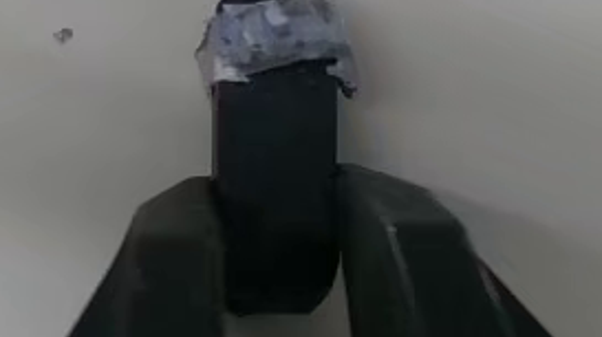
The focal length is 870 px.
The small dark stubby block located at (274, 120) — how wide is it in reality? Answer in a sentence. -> To fit around the small dark stubby block located at (274, 120), the fingers should spread 0.5 inches.
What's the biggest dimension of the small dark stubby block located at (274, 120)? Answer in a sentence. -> Along its longest axis, the small dark stubby block located at (274, 120) measures 1.0 inches.
